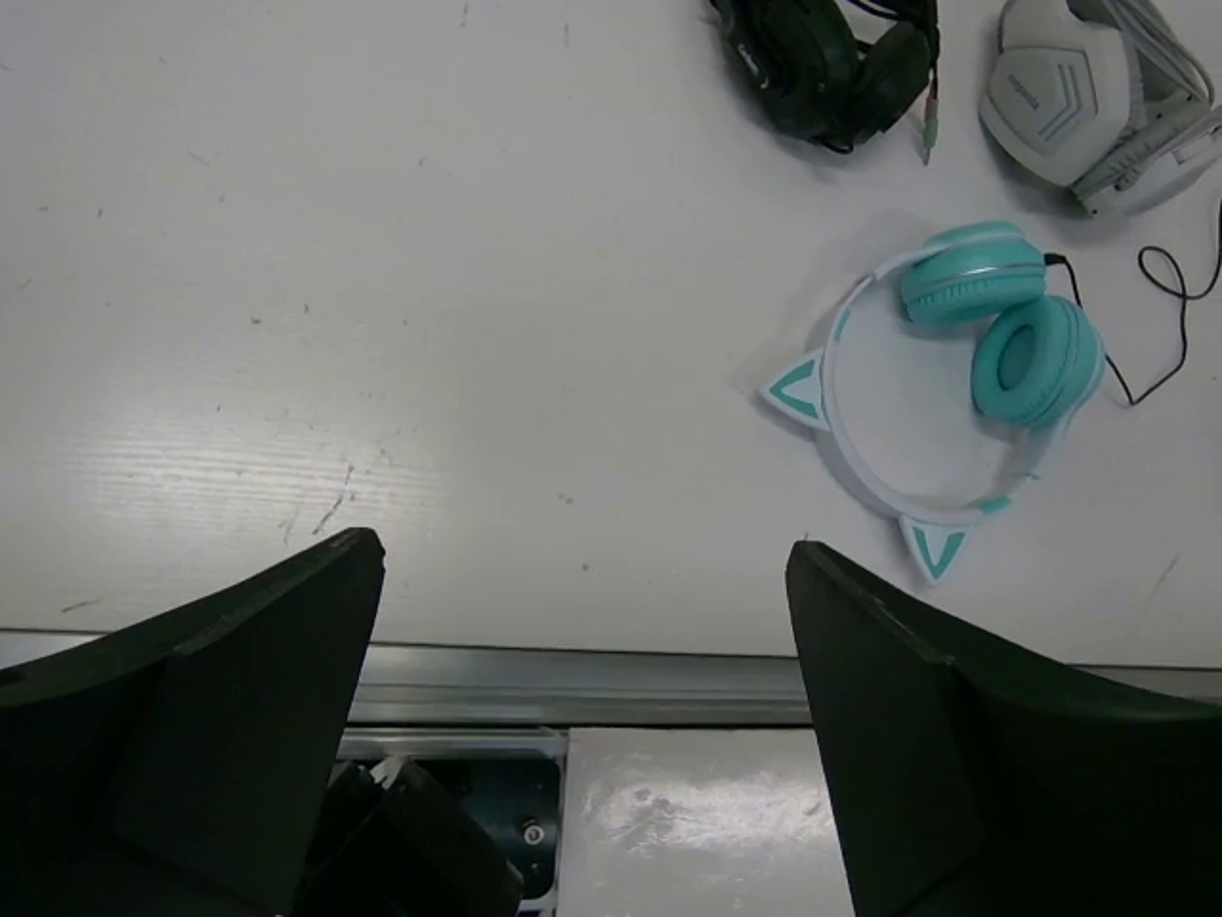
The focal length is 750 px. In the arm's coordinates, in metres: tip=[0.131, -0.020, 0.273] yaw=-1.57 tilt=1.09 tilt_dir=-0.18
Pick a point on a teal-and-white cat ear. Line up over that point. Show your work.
Teal-and-white cat ear: pixel (795, 392)
Spot straight below the gripper: (438, 577)
Offset right in the picture: about 0.206 m
Offset up in the picture: about 0.116 m
Picture right, in the arm's axes = (cos(yaw), sin(yaw)) = (cos(-1.57), sin(-1.57)) = (0.001, -1.000)
Picture up, in the arm's axes = (-sin(yaw), cos(yaw)) = (1.000, 0.001)
Move = offset right * picture right + offset up * picture up = 0.206 * (0.001, -1.000) + 0.116 * (1.000, 0.001) = (0.116, -0.206) m
Target = tip + move = (0.131, -0.020) + (0.116, -0.206) = (0.247, -0.226) m
Length of the move = sqrt(0.116^2 + (-0.206)^2) = 0.236 m
Lined up before moving (within 0.02 m)? 0.236 >= 0.02, so no
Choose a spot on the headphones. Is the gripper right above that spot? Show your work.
Headphones: pixel (1041, 358)
Spot straight below the gripper: (438, 577)
Offset right in the picture: about 0.361 m
Offset up in the picture: about 0.143 m
Picture right, in the arm's axes = (cos(yaw), sin(yaw)) = (cos(-1.57), sin(-1.57)) = (0.001, -1.000)
Picture up, in the arm's axes = (-sin(yaw), cos(yaw)) = (1.000, 0.001)
Move = offset right * picture right + offset up * picture up = 0.361 * (0.001, -1.000) + 0.143 * (1.000, 0.001) = (0.143, -0.361) m
Target = tip + move = (0.131, -0.020) + (0.143, -0.361) = (0.274, -0.381) m
Length of the move = sqrt(0.143^2 + (-0.361)^2) = 0.388 m
Lined up (within 0.02 m)? 0.388 >= 0.02, so no
